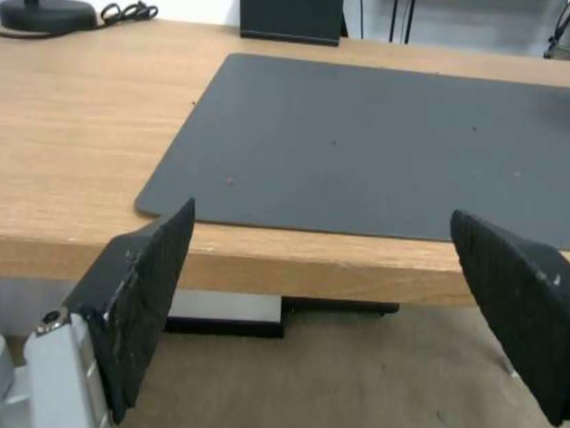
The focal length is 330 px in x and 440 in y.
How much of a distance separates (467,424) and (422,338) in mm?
270

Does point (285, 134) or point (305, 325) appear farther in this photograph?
point (305, 325)

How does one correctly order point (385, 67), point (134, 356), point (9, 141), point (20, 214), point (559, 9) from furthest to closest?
point (559, 9) → point (385, 67) → point (9, 141) → point (20, 214) → point (134, 356)

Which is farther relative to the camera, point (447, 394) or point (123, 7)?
point (447, 394)

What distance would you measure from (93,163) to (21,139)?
8.1 cm

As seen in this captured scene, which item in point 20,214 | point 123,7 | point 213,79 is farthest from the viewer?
point 123,7

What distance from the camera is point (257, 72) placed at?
47.9 centimetres

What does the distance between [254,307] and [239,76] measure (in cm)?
81.6

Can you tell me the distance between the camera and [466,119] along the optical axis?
15.08 inches

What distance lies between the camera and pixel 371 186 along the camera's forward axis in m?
0.267

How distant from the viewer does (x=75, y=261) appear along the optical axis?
0.217 m

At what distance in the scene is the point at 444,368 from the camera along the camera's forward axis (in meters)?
1.138

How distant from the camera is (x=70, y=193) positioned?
0.244 metres

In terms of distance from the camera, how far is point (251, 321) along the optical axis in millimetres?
1194

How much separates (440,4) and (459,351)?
251.0 centimetres

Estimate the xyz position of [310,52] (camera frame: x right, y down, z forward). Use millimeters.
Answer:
(47, -221, 607)

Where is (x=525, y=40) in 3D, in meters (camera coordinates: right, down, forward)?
(2.202, -1.189, 2.940)

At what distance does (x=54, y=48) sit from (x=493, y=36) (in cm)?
346.0

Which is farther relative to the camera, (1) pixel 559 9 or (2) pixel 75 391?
(1) pixel 559 9

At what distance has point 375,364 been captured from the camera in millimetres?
1144

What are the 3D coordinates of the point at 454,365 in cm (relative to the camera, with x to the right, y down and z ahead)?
(60.6, 40.6, 114.9)

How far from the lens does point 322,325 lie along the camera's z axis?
1.253m

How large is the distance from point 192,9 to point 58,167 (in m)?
0.594
